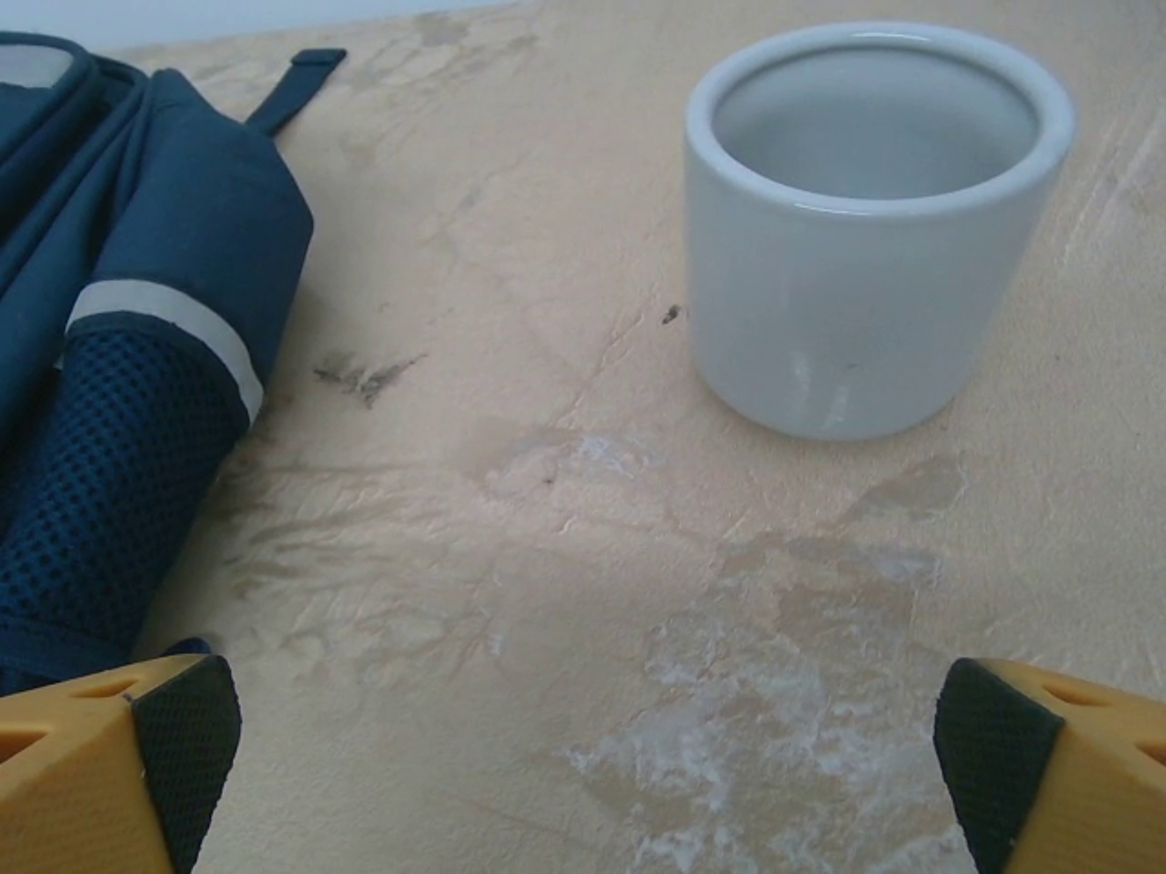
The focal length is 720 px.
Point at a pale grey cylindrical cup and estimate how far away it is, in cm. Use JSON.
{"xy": [871, 162], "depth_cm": 18.0}
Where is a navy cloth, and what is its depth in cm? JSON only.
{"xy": [155, 217], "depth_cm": 18.0}
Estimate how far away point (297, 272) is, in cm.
22.1
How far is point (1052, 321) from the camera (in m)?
0.20
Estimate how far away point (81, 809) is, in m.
0.07
